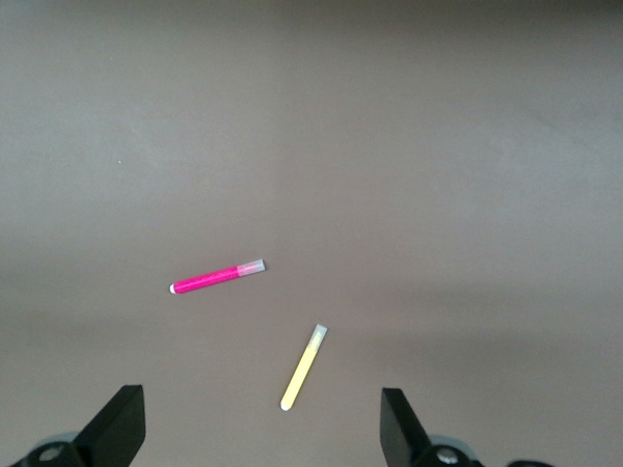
(1) quick check: the pink pen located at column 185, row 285 left or right of the tool tip
A. right
B. left
Solution: B.
(2) The pink pen — how far ahead of the fingertips along the approach axis?
A. 0.389 m
B. 1.830 m
C. 0.844 m
D. 3.970 m
Solution: A.
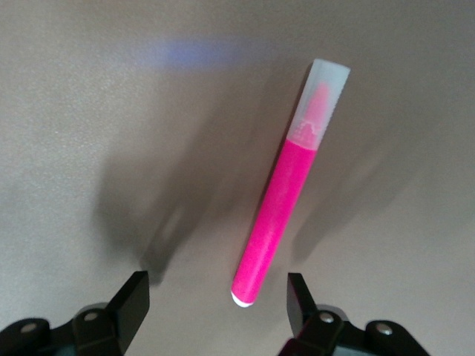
(3) quick check: the pink pen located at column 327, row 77 left or right of the tool tip
A. left
B. right
Solution: B.
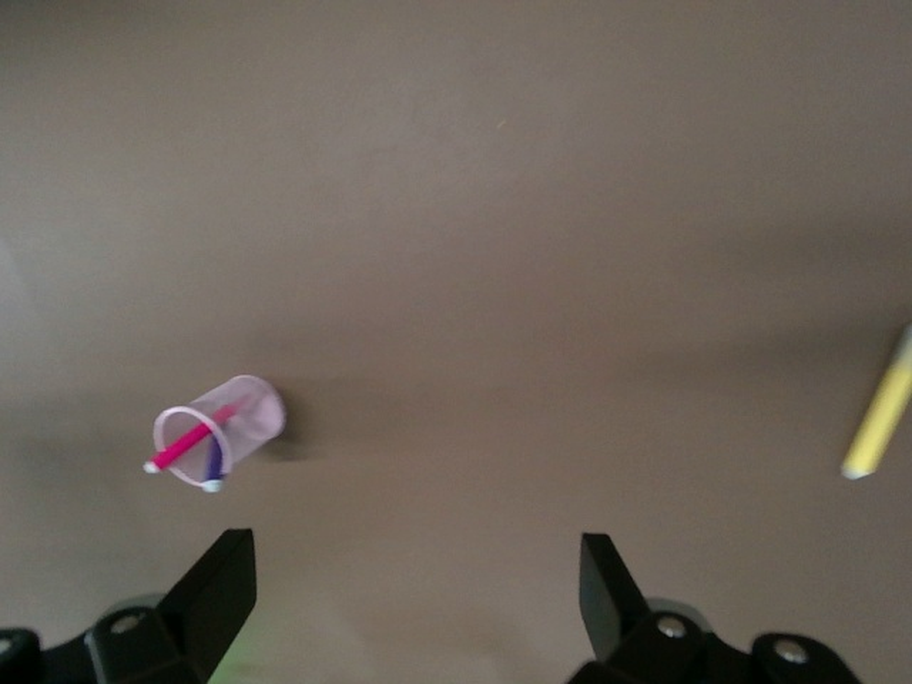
(4) quick check: the yellow pen left or right of the tool tip
A. right
B. left
Solution: A.
